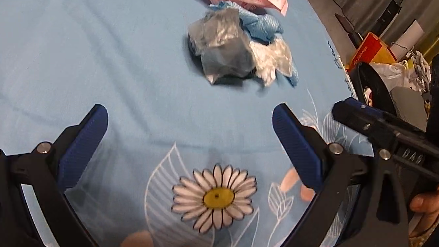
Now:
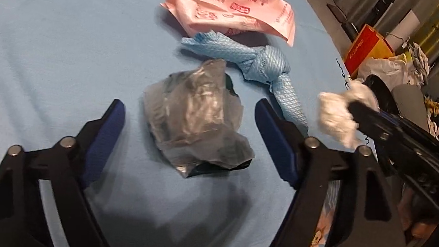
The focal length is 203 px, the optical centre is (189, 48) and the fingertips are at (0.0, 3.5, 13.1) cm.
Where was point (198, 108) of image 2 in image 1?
[224, 27]
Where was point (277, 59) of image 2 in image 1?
[273, 21]
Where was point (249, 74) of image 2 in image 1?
[254, 32]
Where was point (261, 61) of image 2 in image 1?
[262, 21]
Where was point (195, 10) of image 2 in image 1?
out of view
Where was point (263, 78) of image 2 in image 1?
[263, 34]
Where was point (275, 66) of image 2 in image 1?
[272, 25]
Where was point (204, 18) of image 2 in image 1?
out of view
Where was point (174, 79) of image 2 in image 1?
[209, 15]
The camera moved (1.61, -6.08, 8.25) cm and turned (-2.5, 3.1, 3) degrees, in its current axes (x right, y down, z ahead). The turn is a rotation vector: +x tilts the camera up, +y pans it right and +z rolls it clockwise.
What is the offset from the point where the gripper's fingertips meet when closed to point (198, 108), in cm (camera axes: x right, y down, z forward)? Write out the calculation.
Same point in image 1: (224, 27)
Lens distortion: small
Corrected for the turn = (224, 27) rotated by (2.5, -3.1, -3) degrees = (212, 17)
Parallax in y = 17 - 108 = -91 px
Pixels from centre = 17 - 48 = -31 px
Depth = (focal length * move down - pixels from centre * move ahead) / parallax = (203 * (-6.08) - (-31) * 8.25) / (-91) = (-1234.24 - (-255.75)) / (-91) = -978.49 / (-91) = 10.8 cm
Right of the camera = (x - centre x) * depth / focal length = (198 - 189) * 10.8 / 203 = 0.5 cm
Down from the camera = (y - centre y) * depth / focal length = (108 - 48) * 10.8 / 203 = 3.2 cm
Offset = (right, down, depth) - fingertips = (0.5, 3.2, 10.8) - (0.0, 3.5, 13.1) = (0.5, -0.3, -2.3) cm
Between the fingers? yes
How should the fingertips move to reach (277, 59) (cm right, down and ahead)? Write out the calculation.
Same point in image 1: (273, 21)
Lens distortion: too large to triangulate
Depth ≈ 17.1 cm
Right of the camera ≈ 7.9 cm
Down from the camera ≈ 1.0 cm
Offset = (right, down, depth) - fingertips = (7.9, 1.0, 17.1) - (0.0, 3.5, 13.1) = (7.9, -2.5, 4.0) cm
Between the fingers? no
